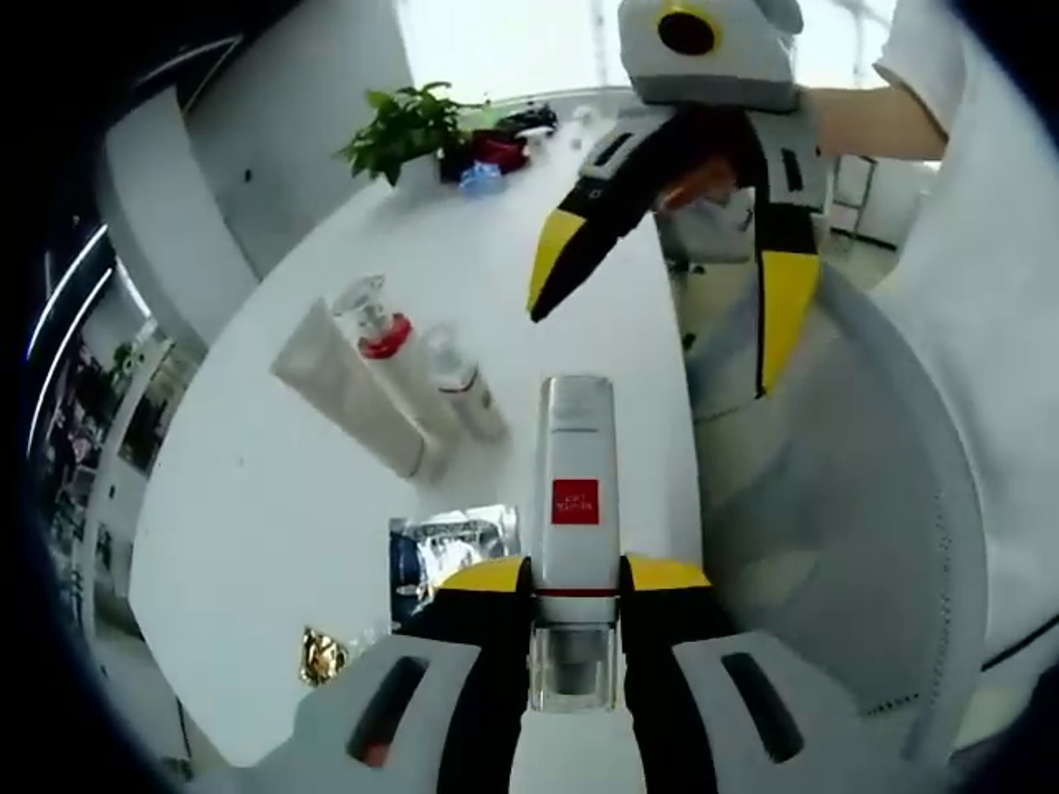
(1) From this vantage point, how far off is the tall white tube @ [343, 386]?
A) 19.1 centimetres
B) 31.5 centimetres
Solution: A)
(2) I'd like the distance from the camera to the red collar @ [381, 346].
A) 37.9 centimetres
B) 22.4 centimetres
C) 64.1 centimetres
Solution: B)
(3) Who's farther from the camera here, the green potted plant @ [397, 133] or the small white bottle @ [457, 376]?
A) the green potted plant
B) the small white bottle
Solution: A)
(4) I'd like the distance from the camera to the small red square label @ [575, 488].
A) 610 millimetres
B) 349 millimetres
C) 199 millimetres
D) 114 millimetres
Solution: D)
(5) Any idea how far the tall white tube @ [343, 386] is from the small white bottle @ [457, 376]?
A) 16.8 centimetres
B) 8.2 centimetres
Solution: B)
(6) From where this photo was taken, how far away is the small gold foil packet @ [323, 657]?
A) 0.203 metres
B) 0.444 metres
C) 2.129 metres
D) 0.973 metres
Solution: A)
